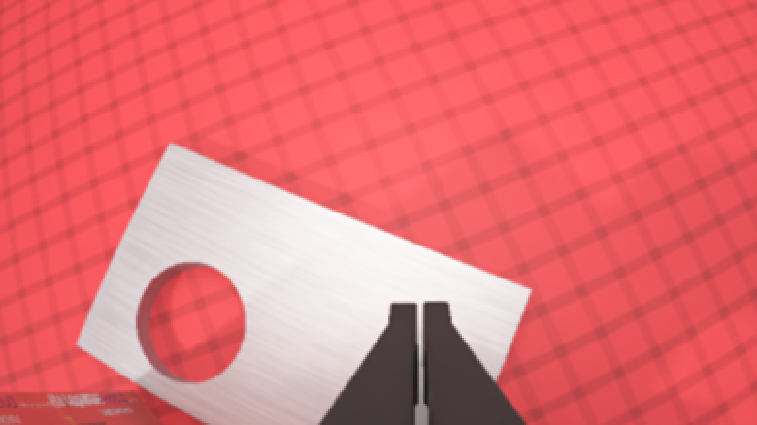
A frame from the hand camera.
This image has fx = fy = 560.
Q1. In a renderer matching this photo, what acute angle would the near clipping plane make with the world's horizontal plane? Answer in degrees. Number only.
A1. 16

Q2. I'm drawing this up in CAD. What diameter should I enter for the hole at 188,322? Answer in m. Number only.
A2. 0.043

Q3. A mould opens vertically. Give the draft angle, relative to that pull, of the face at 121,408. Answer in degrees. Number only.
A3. 0

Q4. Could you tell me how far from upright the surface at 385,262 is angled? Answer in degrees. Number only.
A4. 90

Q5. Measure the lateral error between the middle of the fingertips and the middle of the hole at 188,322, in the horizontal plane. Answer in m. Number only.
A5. 0.081

